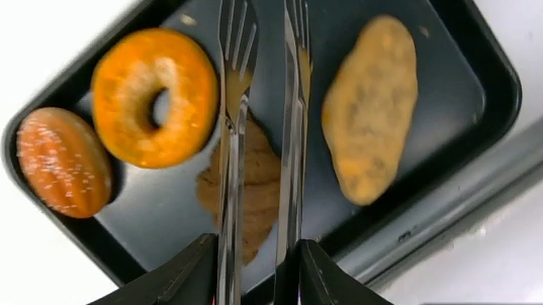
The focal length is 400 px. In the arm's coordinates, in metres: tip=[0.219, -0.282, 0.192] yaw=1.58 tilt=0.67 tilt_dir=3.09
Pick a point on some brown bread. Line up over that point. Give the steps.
Brown bread: at (260, 189)
Where the gripper would land: (256, 184)
Gap right in the image ≈ 0.003 m
Gap up in the image ≈ -0.004 m
Image right, in the arm's axes = (cos(yaw), sin(yaw)) = (cos(1.58), sin(1.58)) = (-0.009, 1.000)
Image up, in the arm's axes = (-sin(yaw), cos(yaw)) = (-1.000, -0.009)
Move = gap right × image right + gap up × image up = 0.003 × (-0.009, 1.000) + (-0.004) × (-1.000, -0.009) = (0.004, 0.003) m
Goal = tip + move = (0.219, -0.282) + (0.004, 0.003) = (0.223, -0.279) m
Length of the move = √(0.004² + 0.003²) = 0.005 m
Lined up before the move (within 0.02 m)? 0.005 < 0.02, so yes
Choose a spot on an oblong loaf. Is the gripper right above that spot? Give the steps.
Oblong loaf: at (371, 106)
Where the gripper would land: (256, 184)
Gap right in the image ≈ 0.079 m
Gap up in the image ≈ 0.052 m
Image right, in the arm's axes = (cos(yaw), sin(yaw)) = (cos(1.58), sin(1.58)) = (-0.009, 1.000)
Image up, in the arm's axes = (-sin(yaw), cos(yaw)) = (-1.000, -0.009)
Move = gap right × image right + gap up × image up = 0.079 × (-0.009, 1.000) + 0.052 × (-1.000, -0.009) = (-0.053, 0.079) m
Goal = tip + move = (0.219, -0.282) + (-0.053, 0.079) = (0.166, -0.203) m
Length of the move = √((-0.053)² + 0.079²) = 0.095 m
Lined up (within 0.02 m)? 0.095 ≥ 0.02, so no
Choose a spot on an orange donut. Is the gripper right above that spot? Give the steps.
Orange donut: at (156, 96)
Where the gripper would land: (256, 184)
Gap right in the image ≈ -0.075 m
Gap up in the image ≈ 0.060 m
Image right, in the arm's axes = (cos(yaw), sin(yaw)) = (cos(1.58), sin(1.58)) = (-0.009, 1.000)
Image up, in the arm's axes = (-sin(yaw), cos(yaw)) = (-1.000, -0.009)
Move = gap right × image right + gap up × image up = -0.075 × (-0.009, 1.000) + 0.060 × (-1.000, -0.009) = (-0.059, -0.076) m
Goal = tip + move = (0.219, -0.282) + (-0.059, -0.076) = (0.160, -0.358) m
Length of the move = √((-0.059)² + (-0.076)²) = 0.096 m
Lined up (within 0.02 m)? 0.096 ≥ 0.02, so no
